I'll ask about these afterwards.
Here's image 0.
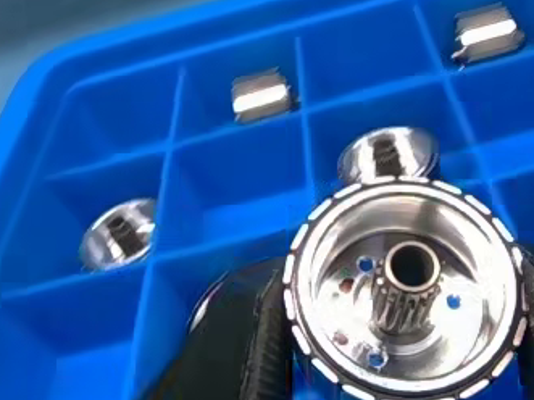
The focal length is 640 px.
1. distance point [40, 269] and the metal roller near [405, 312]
155 millimeters
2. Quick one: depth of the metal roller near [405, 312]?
90 millimeters
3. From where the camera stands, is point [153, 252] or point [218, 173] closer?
Point [153, 252]
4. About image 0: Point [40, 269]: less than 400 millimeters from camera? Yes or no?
Yes
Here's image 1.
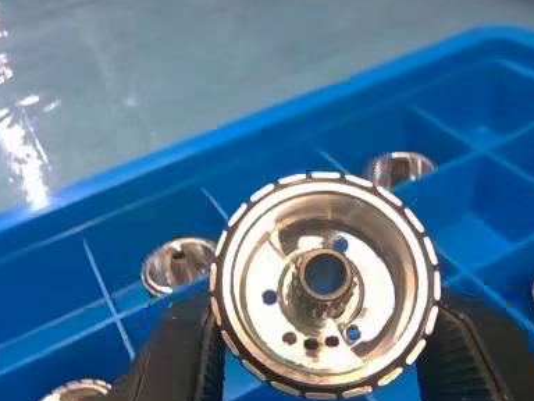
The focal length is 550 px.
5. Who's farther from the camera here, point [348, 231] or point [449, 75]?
Point [449, 75]
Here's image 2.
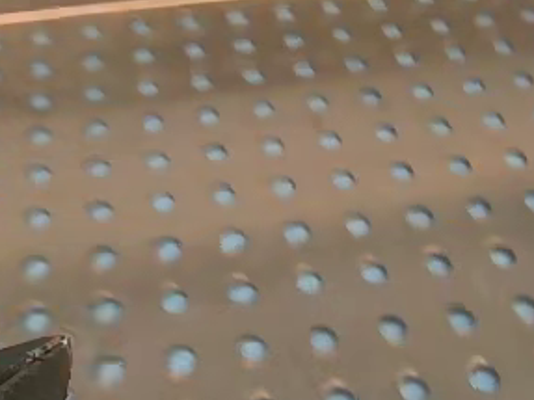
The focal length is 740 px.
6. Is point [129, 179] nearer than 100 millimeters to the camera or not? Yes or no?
No
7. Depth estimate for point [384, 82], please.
232 millimeters
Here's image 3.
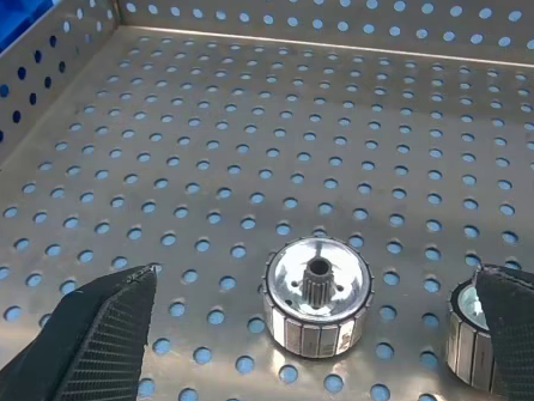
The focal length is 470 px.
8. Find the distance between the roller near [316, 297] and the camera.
172 millimeters
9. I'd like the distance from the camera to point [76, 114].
295 millimeters
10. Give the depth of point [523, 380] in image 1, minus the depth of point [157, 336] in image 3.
-124 millimeters
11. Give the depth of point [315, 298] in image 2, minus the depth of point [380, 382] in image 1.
100 millimeters
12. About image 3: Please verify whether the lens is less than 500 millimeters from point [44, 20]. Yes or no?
Yes
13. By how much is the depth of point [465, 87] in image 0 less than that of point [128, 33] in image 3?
145 millimeters
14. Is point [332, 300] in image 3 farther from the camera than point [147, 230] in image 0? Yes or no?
No
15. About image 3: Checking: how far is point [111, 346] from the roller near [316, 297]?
108 millimeters
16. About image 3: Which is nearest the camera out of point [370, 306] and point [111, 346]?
Point [111, 346]
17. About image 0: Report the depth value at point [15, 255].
204 millimeters
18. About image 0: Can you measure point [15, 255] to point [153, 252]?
46 millimeters
